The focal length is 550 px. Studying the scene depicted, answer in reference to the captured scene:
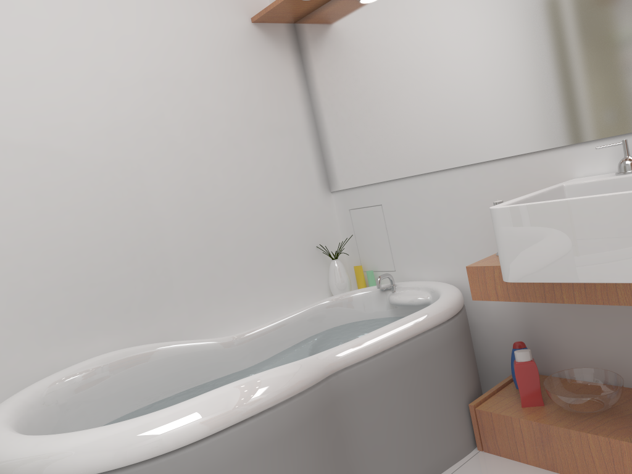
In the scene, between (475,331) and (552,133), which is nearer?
(552,133)

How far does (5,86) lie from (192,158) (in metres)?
0.75

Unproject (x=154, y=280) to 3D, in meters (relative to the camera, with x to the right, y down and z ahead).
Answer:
(-0.67, 0.18, 2.28)

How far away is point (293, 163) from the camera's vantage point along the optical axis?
9.04 feet

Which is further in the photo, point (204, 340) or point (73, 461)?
point (204, 340)

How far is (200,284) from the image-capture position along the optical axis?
2.40 m

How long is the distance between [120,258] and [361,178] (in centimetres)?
119

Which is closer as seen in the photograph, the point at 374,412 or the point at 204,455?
the point at 204,455

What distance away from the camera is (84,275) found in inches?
83.0

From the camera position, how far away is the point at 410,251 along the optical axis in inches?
101

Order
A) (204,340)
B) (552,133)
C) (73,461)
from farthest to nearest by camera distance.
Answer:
1. (204,340)
2. (552,133)
3. (73,461)

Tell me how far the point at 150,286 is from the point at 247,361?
51 centimetres

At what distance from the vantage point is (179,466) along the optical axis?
1.24 meters

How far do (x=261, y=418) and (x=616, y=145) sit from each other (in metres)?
1.34

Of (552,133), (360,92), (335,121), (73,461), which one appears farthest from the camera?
(335,121)

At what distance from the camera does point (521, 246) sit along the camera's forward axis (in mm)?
1505

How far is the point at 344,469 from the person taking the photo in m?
1.65

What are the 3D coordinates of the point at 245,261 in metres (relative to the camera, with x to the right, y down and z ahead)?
(-0.33, 0.12, 2.55)

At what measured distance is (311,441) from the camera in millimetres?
1509

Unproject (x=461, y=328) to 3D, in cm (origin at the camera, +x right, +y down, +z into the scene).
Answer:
(55, 35, 208)

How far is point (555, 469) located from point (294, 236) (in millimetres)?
1501

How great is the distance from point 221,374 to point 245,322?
0.39 meters

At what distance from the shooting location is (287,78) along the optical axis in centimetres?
277
